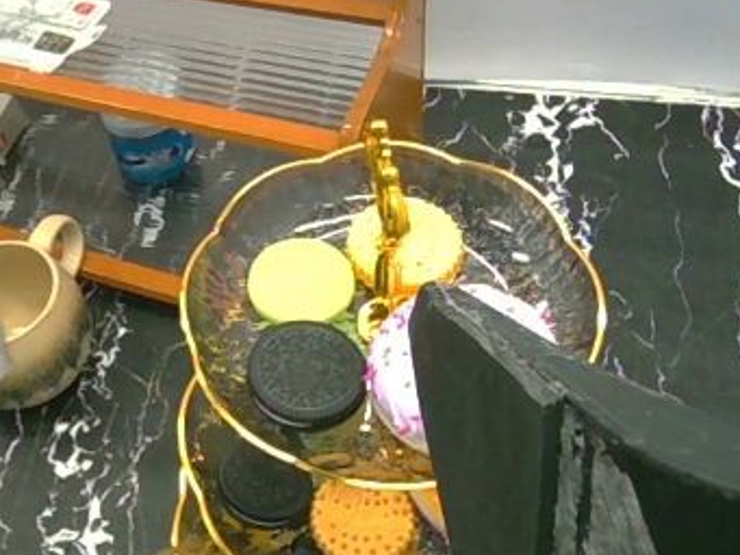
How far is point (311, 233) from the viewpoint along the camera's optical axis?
16.16 inches

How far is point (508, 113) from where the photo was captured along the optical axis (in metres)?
0.779

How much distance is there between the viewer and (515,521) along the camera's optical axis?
0.111 meters

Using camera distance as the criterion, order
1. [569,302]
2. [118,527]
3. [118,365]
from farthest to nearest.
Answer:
1. [118,365]
2. [118,527]
3. [569,302]

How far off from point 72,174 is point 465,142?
31.9cm

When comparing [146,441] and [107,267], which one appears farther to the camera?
[107,267]

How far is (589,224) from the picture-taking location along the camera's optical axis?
71.1cm

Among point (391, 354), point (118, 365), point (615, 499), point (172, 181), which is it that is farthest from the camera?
point (172, 181)

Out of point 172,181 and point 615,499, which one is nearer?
point 615,499

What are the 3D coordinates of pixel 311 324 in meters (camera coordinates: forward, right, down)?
(0.379, -0.025, 0.018)

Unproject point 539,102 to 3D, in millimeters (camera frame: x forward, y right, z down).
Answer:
(785, 132, -142)

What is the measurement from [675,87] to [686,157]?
0.076m

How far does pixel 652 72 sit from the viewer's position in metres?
0.789

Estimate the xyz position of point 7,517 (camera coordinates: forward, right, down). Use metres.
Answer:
(0.573, -0.227, 0.151)

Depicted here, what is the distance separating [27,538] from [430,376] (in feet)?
1.632

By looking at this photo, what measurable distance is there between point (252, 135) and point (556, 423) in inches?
18.49

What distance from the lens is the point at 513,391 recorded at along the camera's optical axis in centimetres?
11.1

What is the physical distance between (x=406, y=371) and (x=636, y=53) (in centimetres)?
52.1

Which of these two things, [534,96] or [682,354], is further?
[534,96]

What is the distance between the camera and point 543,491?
103 millimetres

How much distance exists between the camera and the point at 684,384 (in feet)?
2.079

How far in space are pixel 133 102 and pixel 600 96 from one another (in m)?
0.396

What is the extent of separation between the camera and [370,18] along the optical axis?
0.610 meters
